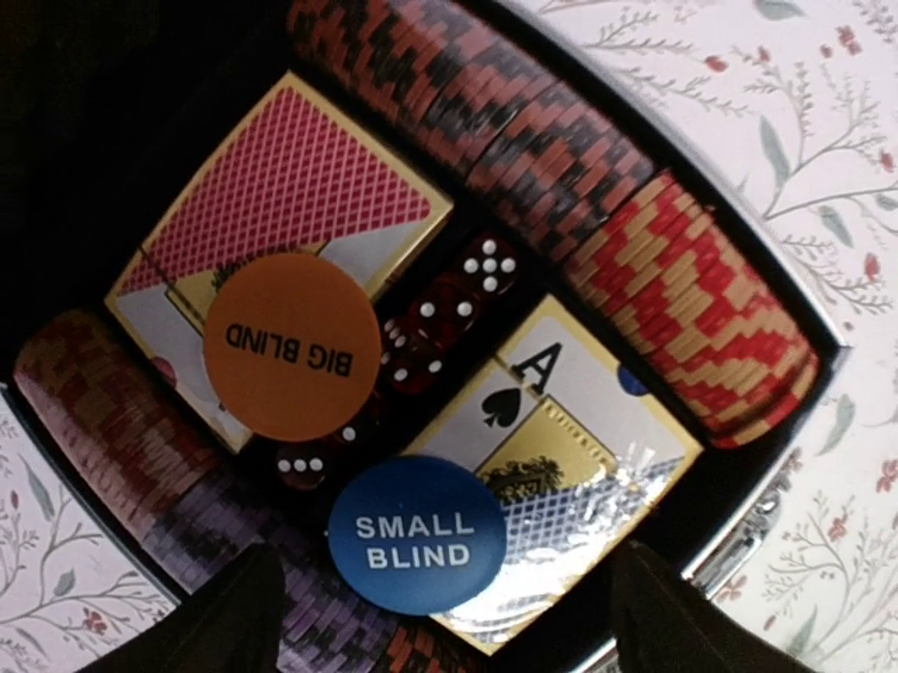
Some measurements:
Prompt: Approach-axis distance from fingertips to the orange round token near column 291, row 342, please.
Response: about 4.2 cm

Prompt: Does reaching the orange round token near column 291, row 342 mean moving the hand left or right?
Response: left

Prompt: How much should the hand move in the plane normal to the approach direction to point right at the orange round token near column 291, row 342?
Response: 3.9 cm to the left; 3.4 cm up

